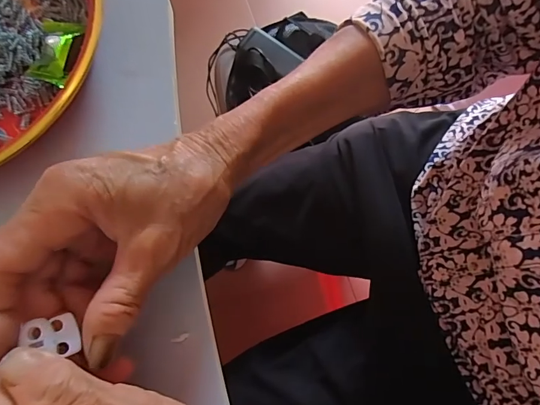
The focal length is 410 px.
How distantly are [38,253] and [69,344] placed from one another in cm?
4.2

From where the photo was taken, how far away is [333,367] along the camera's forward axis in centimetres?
42.7

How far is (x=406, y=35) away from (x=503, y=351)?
0.751 feet

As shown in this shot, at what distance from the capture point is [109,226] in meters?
0.18

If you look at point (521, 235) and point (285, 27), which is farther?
point (285, 27)

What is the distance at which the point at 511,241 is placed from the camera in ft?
0.82

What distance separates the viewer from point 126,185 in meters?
0.18

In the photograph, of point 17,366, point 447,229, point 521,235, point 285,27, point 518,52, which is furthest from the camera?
point 285,27

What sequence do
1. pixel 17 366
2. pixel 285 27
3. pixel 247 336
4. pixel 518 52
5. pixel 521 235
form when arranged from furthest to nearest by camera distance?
1. pixel 247 336
2. pixel 285 27
3. pixel 518 52
4. pixel 521 235
5. pixel 17 366

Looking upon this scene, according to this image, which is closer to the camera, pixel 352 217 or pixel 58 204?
pixel 58 204

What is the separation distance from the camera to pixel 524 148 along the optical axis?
0.27 metres

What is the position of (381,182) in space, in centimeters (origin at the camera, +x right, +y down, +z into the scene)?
(10.9, -2.0, 39.7)

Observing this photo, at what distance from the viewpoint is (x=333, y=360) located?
1.416ft

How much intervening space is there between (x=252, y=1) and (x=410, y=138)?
126.9 cm

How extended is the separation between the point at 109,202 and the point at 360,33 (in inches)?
6.98

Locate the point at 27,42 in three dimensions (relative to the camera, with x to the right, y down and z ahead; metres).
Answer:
(-0.154, -0.102, 0.261)

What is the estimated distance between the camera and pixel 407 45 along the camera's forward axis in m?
0.26

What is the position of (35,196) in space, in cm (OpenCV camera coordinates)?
(-9.8, -0.2, 17.1)

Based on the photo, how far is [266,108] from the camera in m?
0.22

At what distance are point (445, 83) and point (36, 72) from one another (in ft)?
0.87

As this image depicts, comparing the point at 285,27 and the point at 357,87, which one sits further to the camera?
the point at 285,27

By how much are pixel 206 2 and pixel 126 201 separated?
132.7 centimetres

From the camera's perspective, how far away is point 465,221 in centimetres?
32.5
